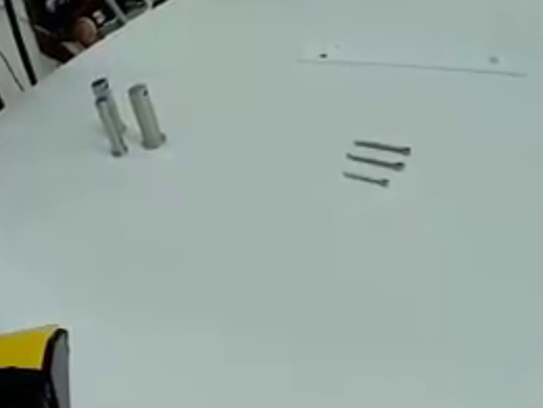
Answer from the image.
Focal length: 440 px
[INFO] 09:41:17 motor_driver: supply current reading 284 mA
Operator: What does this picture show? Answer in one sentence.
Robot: A white tabletop holds three upright metal clevis pins on the left and three thin cotter pins lying on the right, with a yellow and black object at the lower left edge.
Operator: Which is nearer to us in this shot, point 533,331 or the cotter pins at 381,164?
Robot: point 533,331
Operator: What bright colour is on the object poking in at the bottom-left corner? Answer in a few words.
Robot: Bright yellow
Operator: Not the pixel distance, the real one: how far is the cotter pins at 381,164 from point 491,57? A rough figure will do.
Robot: 266 mm
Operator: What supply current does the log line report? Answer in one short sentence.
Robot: The supply current is 284 mA.
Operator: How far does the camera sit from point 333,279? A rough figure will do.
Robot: 285 mm
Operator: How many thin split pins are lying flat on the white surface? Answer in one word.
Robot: Three
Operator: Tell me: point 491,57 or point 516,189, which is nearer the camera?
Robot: point 516,189
